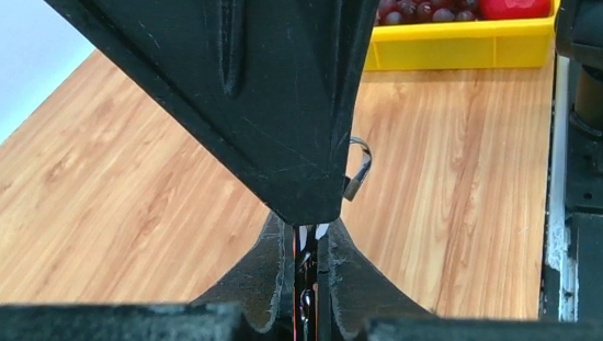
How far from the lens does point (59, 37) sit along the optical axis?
0.774 m

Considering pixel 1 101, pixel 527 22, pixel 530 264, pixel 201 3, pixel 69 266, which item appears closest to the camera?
pixel 201 3

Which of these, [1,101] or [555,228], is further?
[1,101]

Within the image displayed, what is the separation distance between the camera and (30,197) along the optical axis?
576mm

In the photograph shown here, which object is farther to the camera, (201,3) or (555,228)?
(555,228)

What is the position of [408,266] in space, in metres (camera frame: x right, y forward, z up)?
(0.084, 0.373, -0.076)

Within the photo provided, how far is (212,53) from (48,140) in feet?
2.173

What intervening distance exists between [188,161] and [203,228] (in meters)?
0.105

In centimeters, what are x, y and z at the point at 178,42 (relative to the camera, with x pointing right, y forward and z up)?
(-2.0, 7.8, 2.1)

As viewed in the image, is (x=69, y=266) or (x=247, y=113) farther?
(x=69, y=266)

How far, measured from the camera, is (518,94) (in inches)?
18.20

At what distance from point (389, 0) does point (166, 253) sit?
0.358 metres

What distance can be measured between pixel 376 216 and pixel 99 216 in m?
0.303

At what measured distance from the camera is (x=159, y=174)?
1.759ft

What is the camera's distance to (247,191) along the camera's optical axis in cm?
47.9

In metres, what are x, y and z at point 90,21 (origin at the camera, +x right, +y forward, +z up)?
(-0.032, 0.072, 0.023)

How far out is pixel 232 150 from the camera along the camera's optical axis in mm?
89

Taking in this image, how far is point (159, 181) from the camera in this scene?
528mm

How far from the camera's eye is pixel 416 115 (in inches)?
19.06

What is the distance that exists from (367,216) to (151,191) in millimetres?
245

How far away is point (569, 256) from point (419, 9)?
0.944 ft

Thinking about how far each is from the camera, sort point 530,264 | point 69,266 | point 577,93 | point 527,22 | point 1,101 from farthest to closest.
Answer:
point 1,101
point 69,266
point 527,22
point 577,93
point 530,264

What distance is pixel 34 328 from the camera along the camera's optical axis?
34 millimetres
